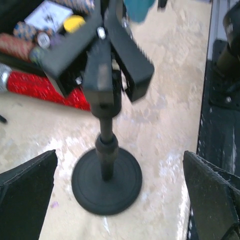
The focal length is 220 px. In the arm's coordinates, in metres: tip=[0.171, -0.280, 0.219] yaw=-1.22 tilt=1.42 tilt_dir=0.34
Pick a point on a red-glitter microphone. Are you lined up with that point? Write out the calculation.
Red-glitter microphone: at (41, 87)
Spot straight below the gripper: (118, 211)
Offset right in the image ≈ -0.139 m
Offset up in the image ≈ 0.191 m
Image right, in the arm's axes = (cos(yaw), sin(yaw)) = (cos(-1.22), sin(-1.22)) = (0.344, -0.939)
Image up, in the arm's axes = (-sin(yaw), cos(yaw)) = (0.939, 0.344)
Move = offset right * image right + offset up * image up = -0.139 * (0.344, -0.939) + 0.191 * (0.939, 0.344) = (0.132, 0.196) m
Goal = tip + move = (0.171, -0.280) + (0.132, 0.196) = (0.303, -0.084) m
Length of the move = sqrt(0.132^2 + 0.196^2) = 0.236 m
Lined up (within 0.02 m)? 0.236 >= 0.02, so no
